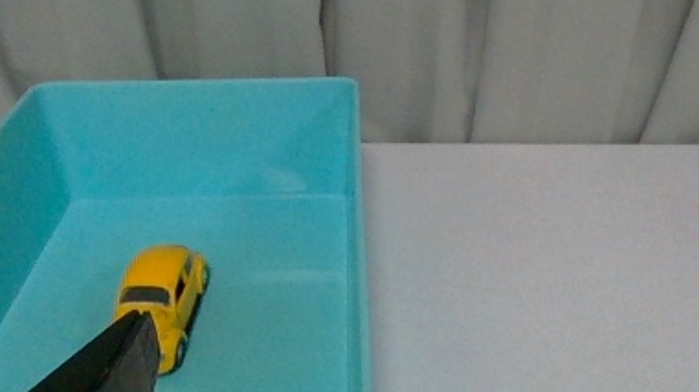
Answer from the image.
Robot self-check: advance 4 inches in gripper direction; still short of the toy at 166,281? Yes.
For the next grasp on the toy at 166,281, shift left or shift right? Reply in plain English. Should be left.
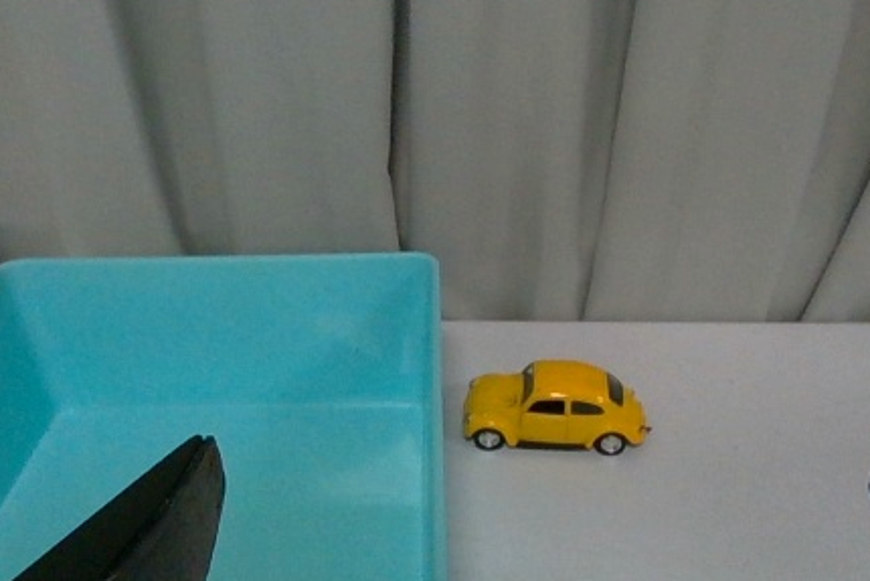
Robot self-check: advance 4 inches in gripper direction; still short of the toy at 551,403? Yes.
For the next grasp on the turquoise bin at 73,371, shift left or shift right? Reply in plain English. Should be left.
